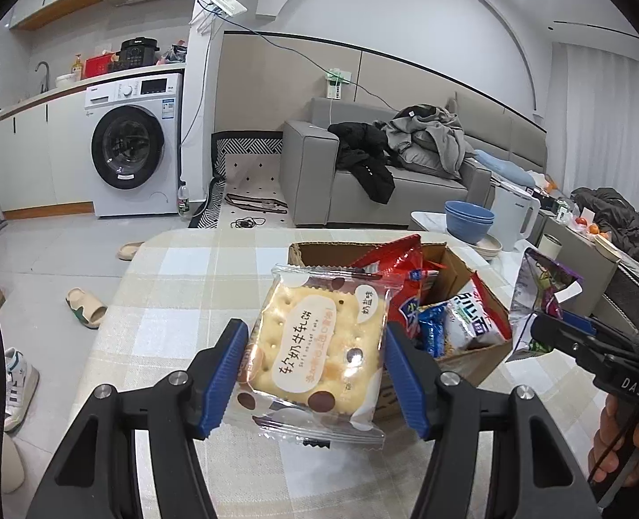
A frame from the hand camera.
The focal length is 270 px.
please estimate depth for the point at (214, 166) about 2.59 metres
If I'm looking through this camera, how far away is the point at (253, 84)? about 2.14 metres
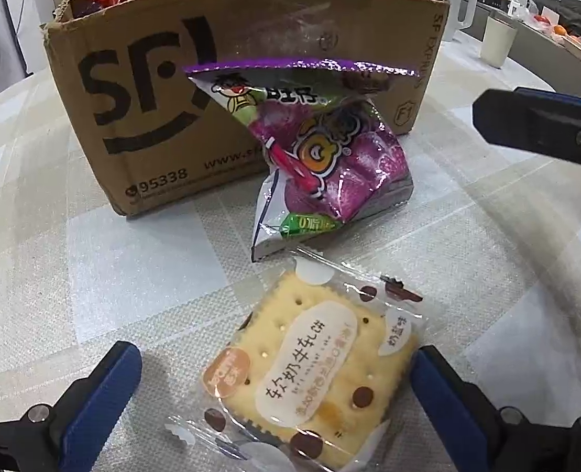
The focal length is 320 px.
please estimate depth for the point at (385, 441) about 0.10 metres
If I'm looking through this camera, how far away is the point at (530, 191)? about 0.20 metres
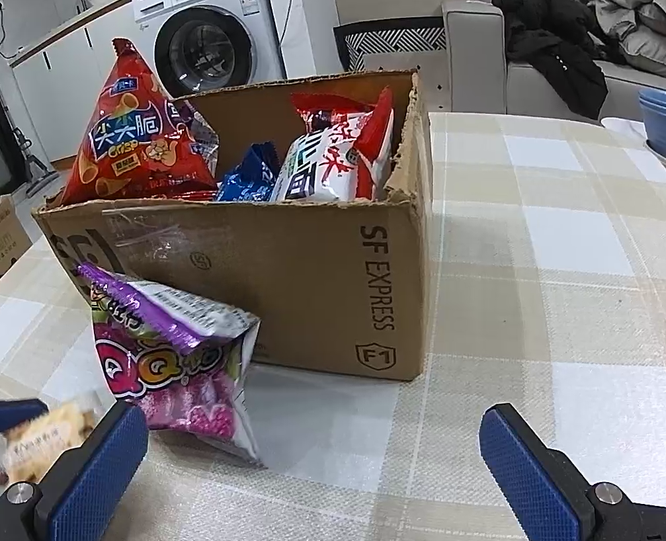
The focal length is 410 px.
please estimate depth for the point at (585, 450) about 0.16 metres
If I'm looking through this camera, how far away is the point at (346, 430)? about 0.19 metres
